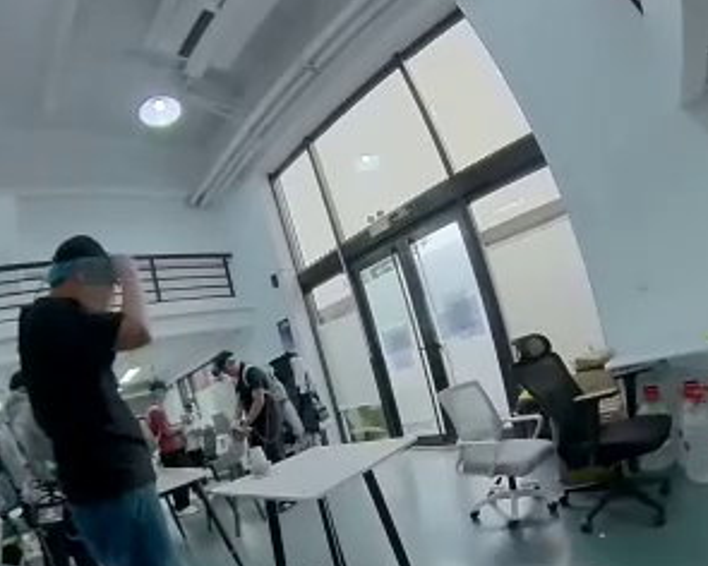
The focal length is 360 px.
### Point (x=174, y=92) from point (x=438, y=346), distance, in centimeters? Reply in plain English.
A string stretched from point (x=174, y=92) to point (x=438, y=346) would measure 459.5 cm.

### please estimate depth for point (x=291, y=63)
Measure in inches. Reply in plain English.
From where the picture was taken, point (x=291, y=63) is about 161.7 in away.

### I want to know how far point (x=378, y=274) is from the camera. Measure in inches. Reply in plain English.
Point (x=378, y=274) has a depth from the camera of 172.5 in.

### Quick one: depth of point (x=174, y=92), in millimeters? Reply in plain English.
Along the camera's viewing axis, point (x=174, y=92) is 4435 mm out.

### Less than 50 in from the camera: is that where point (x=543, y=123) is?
no

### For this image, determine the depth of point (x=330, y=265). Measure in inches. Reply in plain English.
Point (x=330, y=265) is at a depth of 188.7 in.

